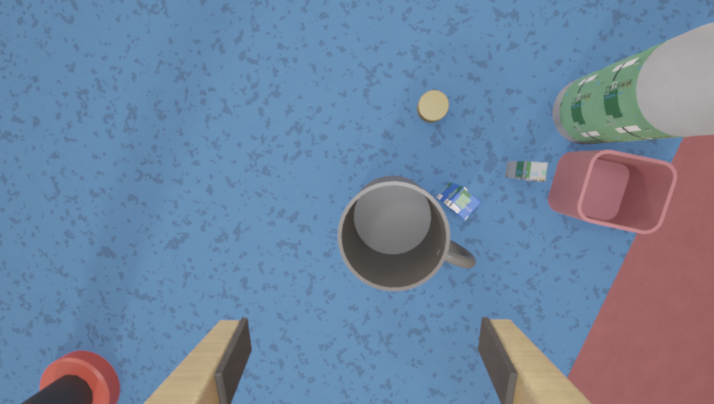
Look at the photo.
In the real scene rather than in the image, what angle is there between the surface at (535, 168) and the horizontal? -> 0 degrees
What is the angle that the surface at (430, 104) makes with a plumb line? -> 90 degrees
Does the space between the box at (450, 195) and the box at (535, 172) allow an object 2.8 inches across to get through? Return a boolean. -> False
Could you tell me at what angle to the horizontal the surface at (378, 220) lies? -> 0 degrees
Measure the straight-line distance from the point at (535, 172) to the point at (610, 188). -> 4.3 inches
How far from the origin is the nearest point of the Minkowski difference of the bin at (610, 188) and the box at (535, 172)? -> 1.2 inches
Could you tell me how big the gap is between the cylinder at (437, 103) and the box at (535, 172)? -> 3.2 inches
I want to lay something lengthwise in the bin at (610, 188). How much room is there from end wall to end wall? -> 2.6 inches
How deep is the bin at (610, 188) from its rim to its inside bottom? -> 2.3 inches
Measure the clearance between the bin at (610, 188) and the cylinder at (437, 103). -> 5.0 inches
